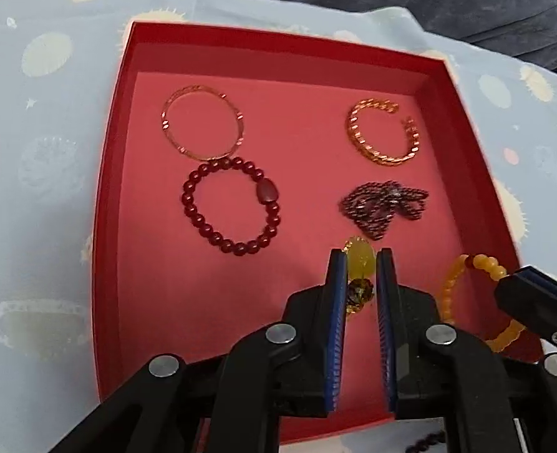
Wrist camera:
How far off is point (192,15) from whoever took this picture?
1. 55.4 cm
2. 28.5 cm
2. 28.5 cm
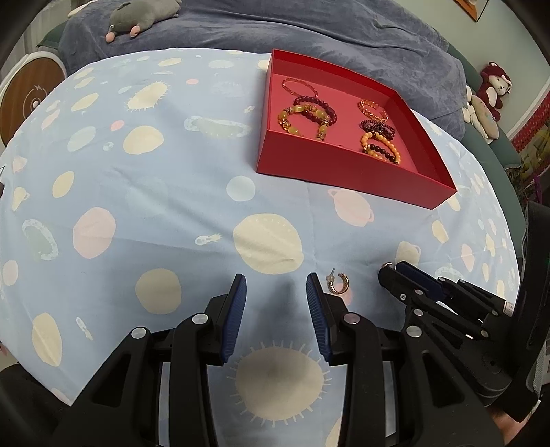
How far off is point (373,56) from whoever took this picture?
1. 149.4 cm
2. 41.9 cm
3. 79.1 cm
3. 79.1 cm
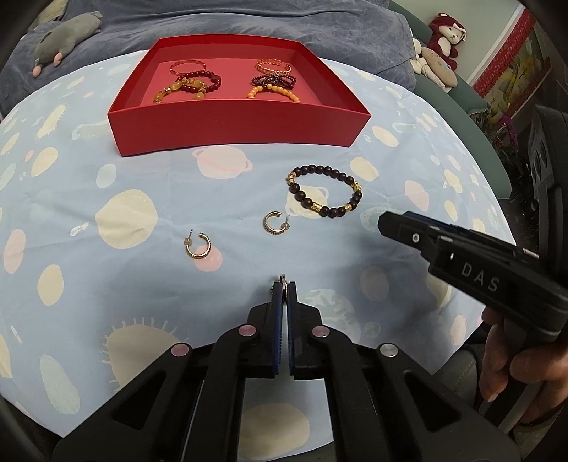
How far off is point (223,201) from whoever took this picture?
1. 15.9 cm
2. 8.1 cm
1. 15.9 cm
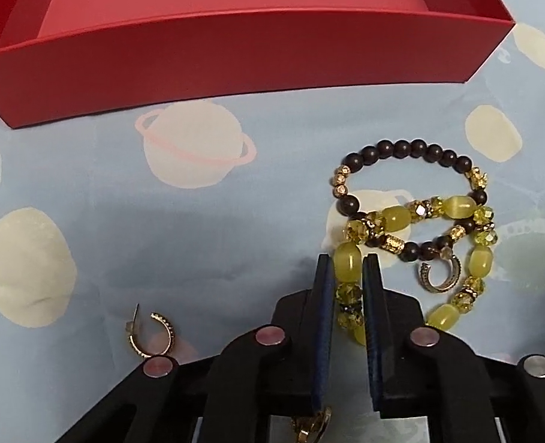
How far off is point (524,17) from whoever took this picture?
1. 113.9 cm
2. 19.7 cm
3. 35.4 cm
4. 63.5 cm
2. 19.7 cm
